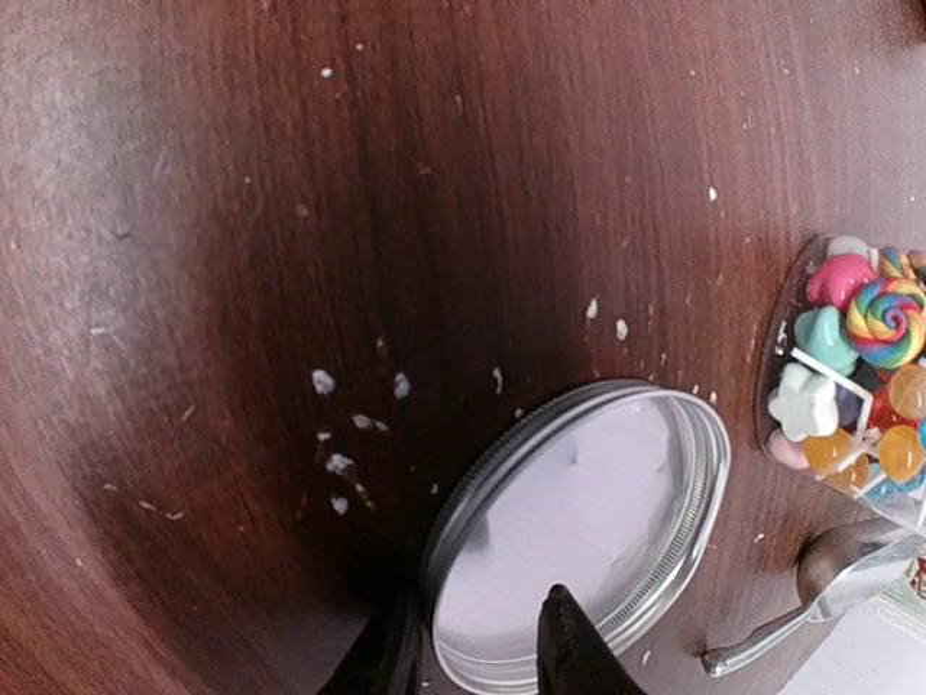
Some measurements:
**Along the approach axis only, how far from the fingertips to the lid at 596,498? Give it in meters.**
Approx. 0.020 m.

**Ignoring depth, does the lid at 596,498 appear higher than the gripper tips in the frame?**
Yes.

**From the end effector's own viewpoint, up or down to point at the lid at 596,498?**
Up.

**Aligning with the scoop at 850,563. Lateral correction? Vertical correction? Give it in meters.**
0.186 m right; 0.083 m down.

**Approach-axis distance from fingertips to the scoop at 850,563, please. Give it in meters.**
Approx. 0.055 m.

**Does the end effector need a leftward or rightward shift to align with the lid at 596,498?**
Right.

